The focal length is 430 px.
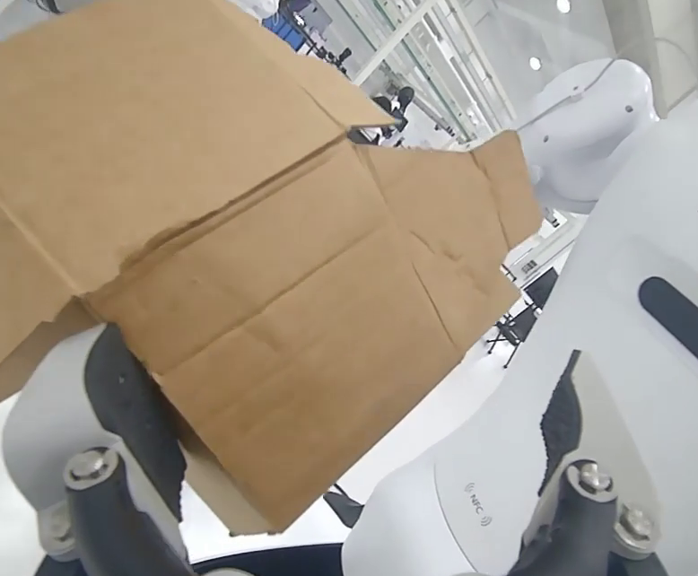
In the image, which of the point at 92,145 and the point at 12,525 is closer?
the point at 92,145

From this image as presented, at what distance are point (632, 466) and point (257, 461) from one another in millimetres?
85

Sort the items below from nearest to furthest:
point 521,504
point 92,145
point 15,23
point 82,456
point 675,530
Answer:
point 82,456, point 92,145, point 675,530, point 521,504, point 15,23

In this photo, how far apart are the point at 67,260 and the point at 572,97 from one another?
0.436 meters

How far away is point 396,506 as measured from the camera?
0.429 meters

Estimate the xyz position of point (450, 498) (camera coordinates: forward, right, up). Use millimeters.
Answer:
(385, 96, -198)

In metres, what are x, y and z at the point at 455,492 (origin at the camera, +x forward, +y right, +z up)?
(0.382, 0.099, -0.190)

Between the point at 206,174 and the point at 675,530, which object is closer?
the point at 206,174

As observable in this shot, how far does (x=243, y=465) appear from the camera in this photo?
0.104m

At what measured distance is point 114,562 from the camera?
61mm

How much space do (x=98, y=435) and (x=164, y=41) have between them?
0.306 feet

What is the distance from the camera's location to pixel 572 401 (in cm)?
10.0

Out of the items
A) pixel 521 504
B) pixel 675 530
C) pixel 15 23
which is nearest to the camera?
pixel 675 530

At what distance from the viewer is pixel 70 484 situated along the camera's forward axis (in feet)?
0.231

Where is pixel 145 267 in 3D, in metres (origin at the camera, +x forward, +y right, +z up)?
(0.097, -0.046, 0.005)

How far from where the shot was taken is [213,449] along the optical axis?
0.101 meters

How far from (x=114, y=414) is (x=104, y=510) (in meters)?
0.022

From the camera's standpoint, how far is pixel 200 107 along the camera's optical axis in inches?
4.31

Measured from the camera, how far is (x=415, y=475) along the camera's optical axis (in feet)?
1.438

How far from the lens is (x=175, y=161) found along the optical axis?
0.105m

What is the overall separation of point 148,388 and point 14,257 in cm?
4.1

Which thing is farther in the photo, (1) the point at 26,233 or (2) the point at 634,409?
(2) the point at 634,409

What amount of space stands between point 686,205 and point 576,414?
0.746 ft
